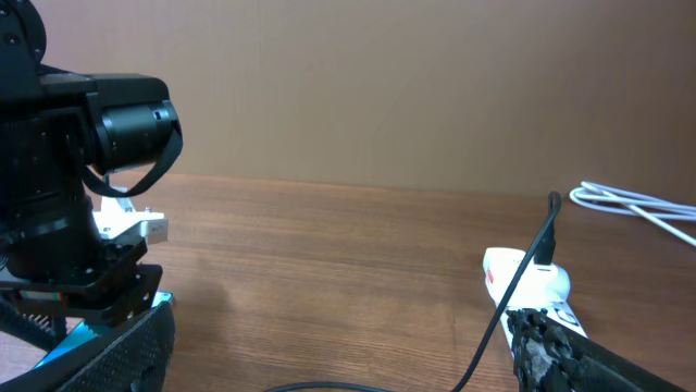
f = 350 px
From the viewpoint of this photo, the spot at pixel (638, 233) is 515 millimetres away.
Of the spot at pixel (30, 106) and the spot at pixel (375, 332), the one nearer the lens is the spot at pixel (30, 106).
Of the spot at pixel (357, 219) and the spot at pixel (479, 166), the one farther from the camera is the spot at pixel (479, 166).
